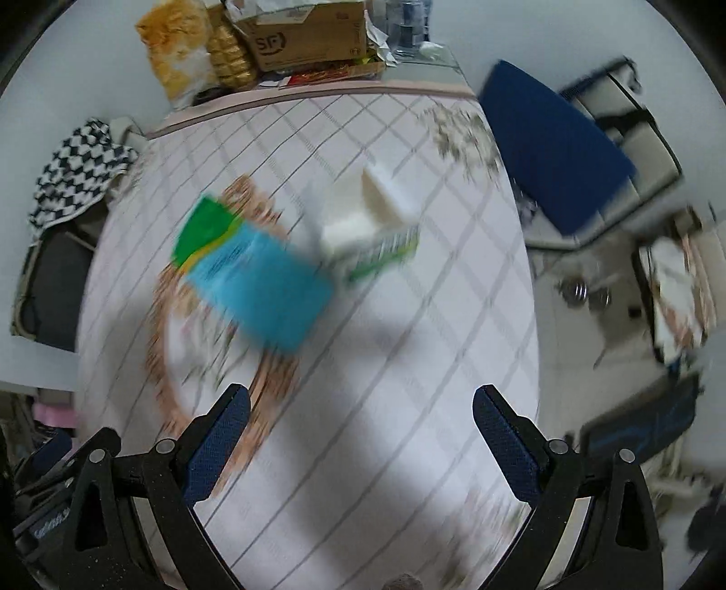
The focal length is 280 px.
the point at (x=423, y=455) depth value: 26 cm.
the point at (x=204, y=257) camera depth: 27 cm.
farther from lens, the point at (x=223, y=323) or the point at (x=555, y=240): The point at (x=555, y=240).
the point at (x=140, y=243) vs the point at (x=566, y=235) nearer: The point at (x=140, y=243).
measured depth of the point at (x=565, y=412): 95 cm.
